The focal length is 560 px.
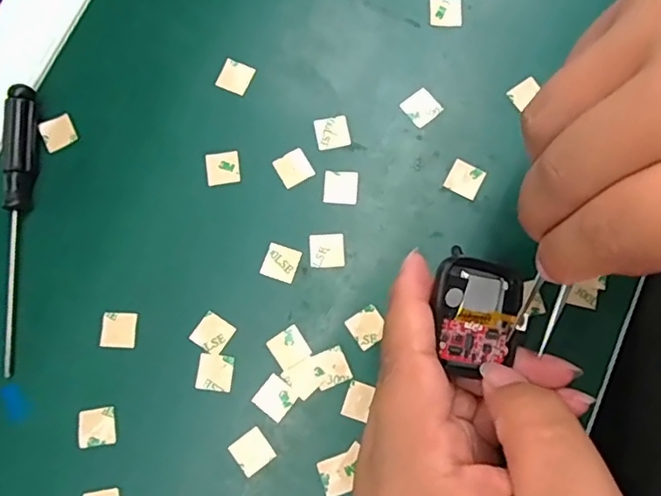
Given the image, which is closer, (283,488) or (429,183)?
(283,488)

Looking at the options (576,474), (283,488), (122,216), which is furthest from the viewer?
(122,216)

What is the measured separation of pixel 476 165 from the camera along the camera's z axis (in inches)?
10.33

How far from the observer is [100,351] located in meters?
0.250

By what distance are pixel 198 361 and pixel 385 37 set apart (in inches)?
7.06

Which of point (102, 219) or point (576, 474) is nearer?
point (576, 474)

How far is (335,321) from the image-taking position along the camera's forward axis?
250 millimetres

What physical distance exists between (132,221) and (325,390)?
119 mm

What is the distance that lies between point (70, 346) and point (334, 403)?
0.397ft

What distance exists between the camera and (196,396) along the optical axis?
24.5 cm

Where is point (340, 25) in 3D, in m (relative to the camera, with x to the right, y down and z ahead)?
(0.005, -0.111, 0.280)

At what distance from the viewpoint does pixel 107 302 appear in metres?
0.255

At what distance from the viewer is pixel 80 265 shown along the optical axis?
0.848 ft

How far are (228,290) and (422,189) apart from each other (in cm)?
10.1

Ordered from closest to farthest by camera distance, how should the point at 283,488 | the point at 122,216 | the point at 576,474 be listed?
the point at 576,474
the point at 283,488
the point at 122,216

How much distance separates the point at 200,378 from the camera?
246mm

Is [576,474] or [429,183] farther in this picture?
[429,183]

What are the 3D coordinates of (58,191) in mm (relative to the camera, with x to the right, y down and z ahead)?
(-129, -27, 265)

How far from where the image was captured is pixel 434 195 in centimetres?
26.1

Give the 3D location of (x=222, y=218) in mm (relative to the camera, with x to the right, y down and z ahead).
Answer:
(-50, -14, 260)

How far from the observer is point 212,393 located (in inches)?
9.64

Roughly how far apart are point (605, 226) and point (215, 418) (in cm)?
17.4

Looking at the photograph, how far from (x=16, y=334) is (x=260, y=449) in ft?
0.401
